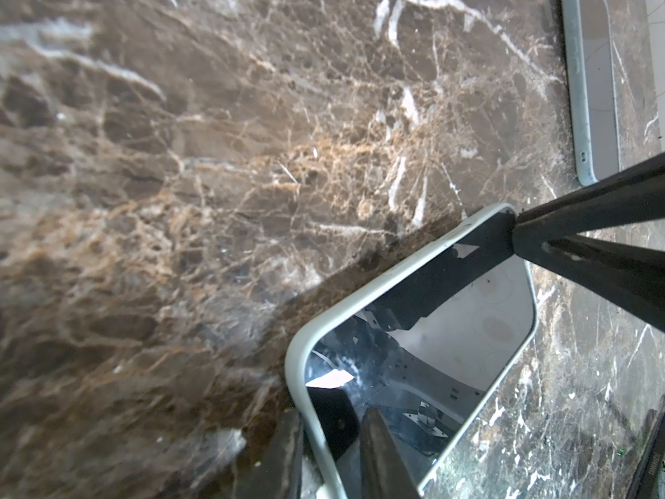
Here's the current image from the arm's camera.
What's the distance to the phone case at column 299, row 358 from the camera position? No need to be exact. 9 centimetres
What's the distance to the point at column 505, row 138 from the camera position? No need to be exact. 18 centimetres
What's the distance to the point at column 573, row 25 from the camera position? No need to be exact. 24 centimetres
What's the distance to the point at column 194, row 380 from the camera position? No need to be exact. 8 centimetres
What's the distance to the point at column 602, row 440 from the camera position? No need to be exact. 26 centimetres
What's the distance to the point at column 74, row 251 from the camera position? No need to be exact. 7 centimetres
